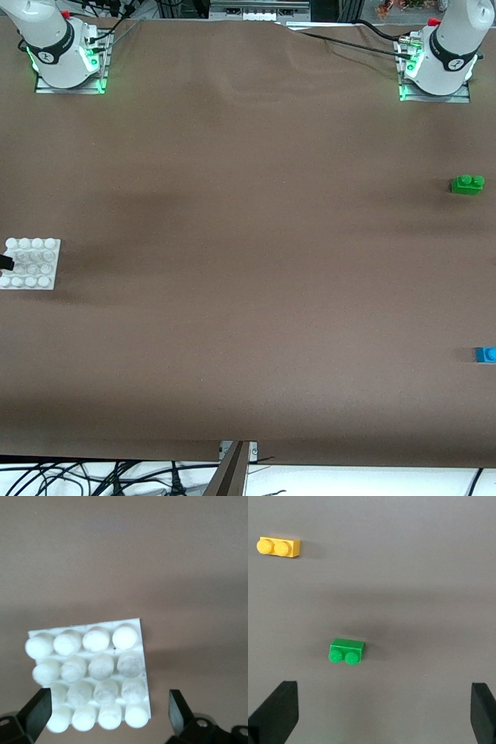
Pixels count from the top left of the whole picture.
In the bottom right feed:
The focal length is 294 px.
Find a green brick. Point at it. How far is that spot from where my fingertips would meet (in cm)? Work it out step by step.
Where the fingertips would meet: at (386, 688), depth ≈ 16.4 cm
Green brick: at (347, 651), depth ≈ 58.0 cm
Ahead = object depth - fingertip depth = 58.0 - 16.4 = 41.6 cm
Right of the fingertips ≈ -10.3 cm
Down from the fingertips ≈ 8.3 cm
Straight-line distance = sqrt(ahead^2 + right^2 + down^2) = sqrt(41.6^2 + (-10.3)^2 + 8.3^2) = 43.7 cm
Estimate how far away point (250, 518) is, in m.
0.569
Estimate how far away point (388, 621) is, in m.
0.609
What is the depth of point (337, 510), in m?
0.568
